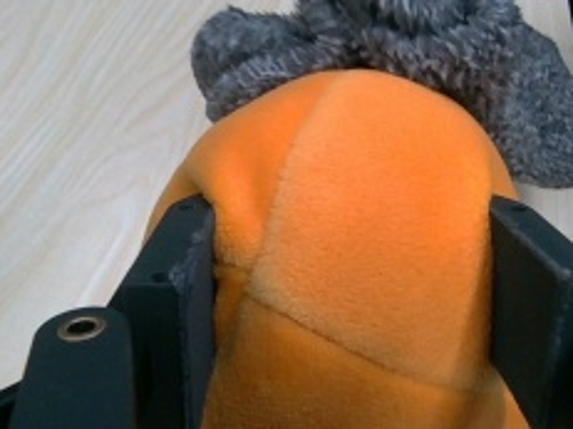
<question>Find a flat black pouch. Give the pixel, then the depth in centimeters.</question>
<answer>I can't tell, because I don't see any flat black pouch.</answer>
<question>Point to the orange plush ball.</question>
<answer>(355, 244)</answer>
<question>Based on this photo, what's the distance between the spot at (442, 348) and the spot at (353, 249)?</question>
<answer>The spot at (442, 348) and the spot at (353, 249) are 2.1 cm apart.</answer>
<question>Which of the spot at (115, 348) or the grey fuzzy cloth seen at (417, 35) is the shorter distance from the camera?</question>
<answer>Of the spot at (115, 348) and the grey fuzzy cloth seen at (417, 35), the camera is closer to the spot at (115, 348).</answer>
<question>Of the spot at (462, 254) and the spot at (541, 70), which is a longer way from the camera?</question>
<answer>Given the spot at (462, 254) and the spot at (541, 70), the farther one from the lens is the spot at (541, 70).</answer>
